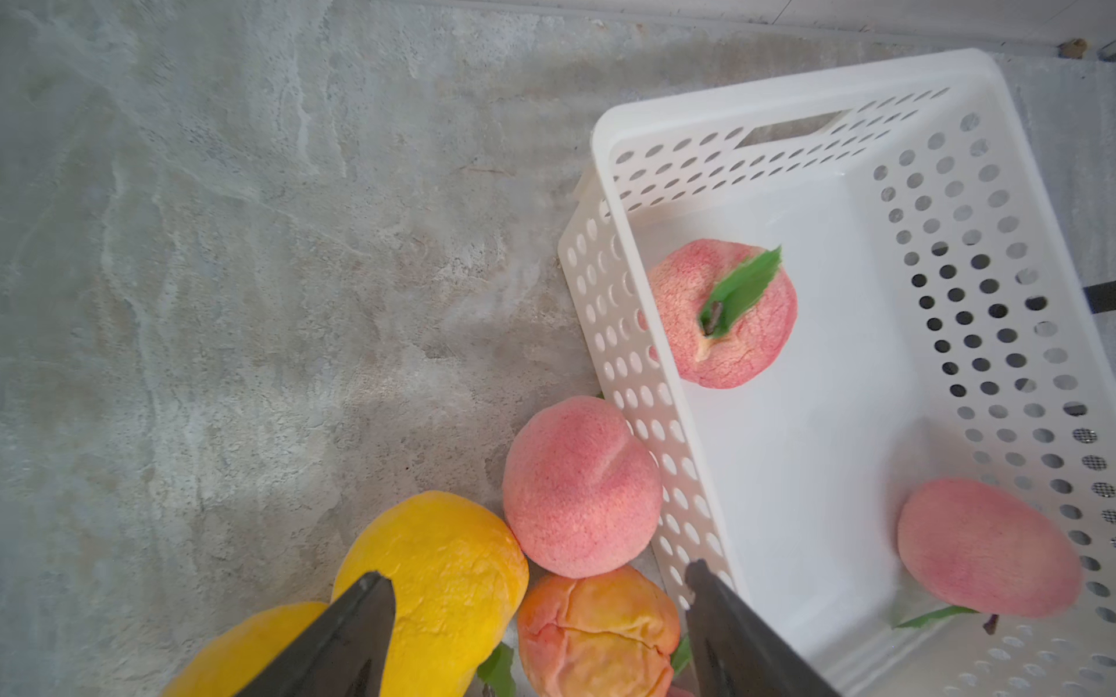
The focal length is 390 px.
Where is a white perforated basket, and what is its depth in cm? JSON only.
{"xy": [939, 371], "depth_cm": 25.7}
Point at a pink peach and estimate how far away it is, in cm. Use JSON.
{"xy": [583, 487], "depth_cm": 14.1}
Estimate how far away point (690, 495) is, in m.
0.14
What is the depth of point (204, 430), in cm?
17.2
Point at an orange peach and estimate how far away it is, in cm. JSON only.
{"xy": [598, 625], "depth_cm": 15.6}
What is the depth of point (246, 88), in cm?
19.3
